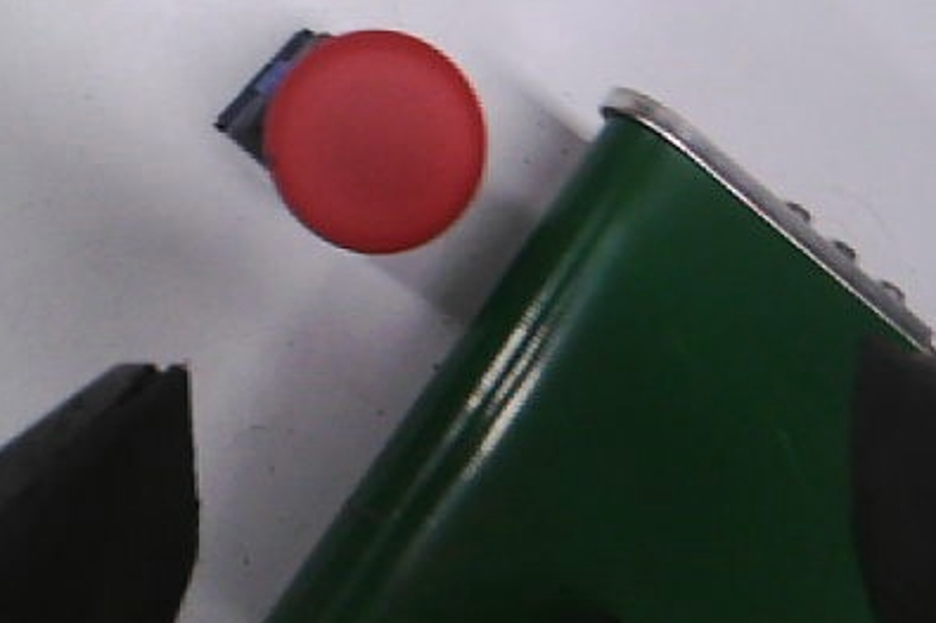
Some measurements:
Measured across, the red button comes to 3.8 centimeters.
